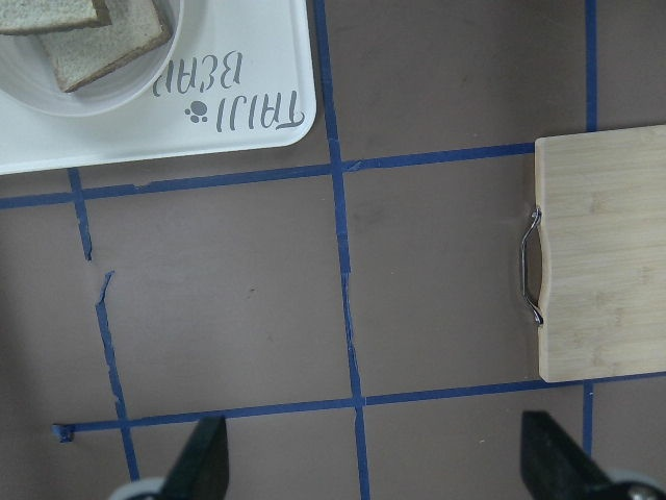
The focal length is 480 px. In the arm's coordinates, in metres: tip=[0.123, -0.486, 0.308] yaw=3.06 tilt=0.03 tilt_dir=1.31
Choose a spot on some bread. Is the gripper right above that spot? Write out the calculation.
Bread: pixel (22, 16)
Where the gripper would land: (350, 264)
Gap right in the image ≈ -0.264 m
Gap up in the image ≈ 0.216 m
Image right, in the arm's axes = (cos(yaw), sin(yaw)) = (cos(3.06), sin(3.06)) = (-0.997, 0.082)
Image up, in the arm's axes = (-sin(yaw), cos(yaw)) = (-0.082, -0.997)
Move = gap right * image right + gap up * image up = -0.264 * (-0.997, 0.082) + 0.216 * (-0.082, -0.997) = (0.245, -0.237) m
Target = tip + move = (0.123, -0.486) + (0.245, -0.237) = (0.368, -0.723) m
Length of the move = sqrt(0.245^2 + (-0.237)^2) = 0.341 m
Lined up (within 0.02 m)? 0.341 >= 0.02, so no
